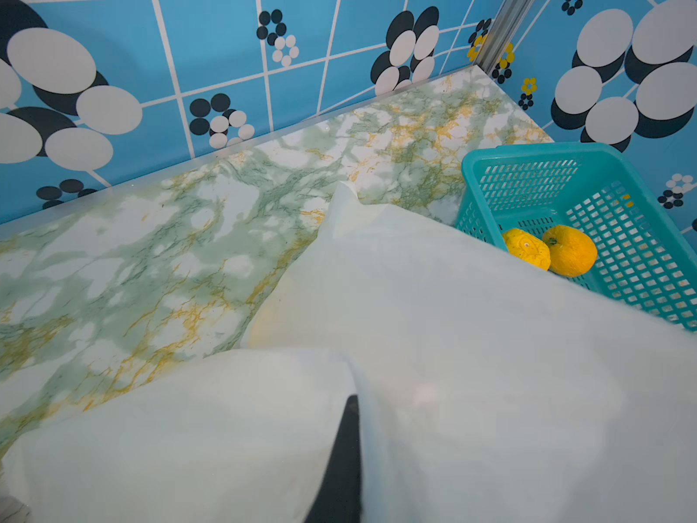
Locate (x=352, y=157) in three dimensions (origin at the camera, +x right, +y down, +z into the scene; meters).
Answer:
(0.007, -0.148, 0.432)

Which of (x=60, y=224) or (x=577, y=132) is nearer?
(x=60, y=224)

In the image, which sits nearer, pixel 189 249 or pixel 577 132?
pixel 189 249

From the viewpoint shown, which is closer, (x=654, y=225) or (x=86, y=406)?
(x=86, y=406)

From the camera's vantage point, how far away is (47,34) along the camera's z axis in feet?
0.807

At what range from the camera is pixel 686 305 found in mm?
340

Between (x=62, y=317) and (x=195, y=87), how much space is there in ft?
0.867

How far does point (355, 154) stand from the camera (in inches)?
17.12

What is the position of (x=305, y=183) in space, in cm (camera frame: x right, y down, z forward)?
(-5.7, -10.2, 40.1)

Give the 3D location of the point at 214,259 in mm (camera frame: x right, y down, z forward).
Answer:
(-153, -4, 345)

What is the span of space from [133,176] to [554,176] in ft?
1.881

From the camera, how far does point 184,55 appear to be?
1.016 ft

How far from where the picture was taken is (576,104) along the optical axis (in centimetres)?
52.3

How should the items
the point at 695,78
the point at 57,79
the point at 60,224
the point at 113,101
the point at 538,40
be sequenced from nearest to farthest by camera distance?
the point at 57,79
the point at 113,101
the point at 60,224
the point at 695,78
the point at 538,40

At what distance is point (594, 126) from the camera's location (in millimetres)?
515

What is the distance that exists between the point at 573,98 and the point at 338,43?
0.459 meters

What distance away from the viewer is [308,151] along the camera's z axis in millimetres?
423

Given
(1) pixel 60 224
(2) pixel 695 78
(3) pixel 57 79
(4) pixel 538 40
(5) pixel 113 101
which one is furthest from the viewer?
(4) pixel 538 40

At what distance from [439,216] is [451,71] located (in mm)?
360

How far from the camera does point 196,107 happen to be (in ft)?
1.185

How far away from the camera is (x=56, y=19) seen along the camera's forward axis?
0.241 m

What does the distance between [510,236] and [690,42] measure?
39.5 cm

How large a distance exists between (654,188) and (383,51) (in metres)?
0.524
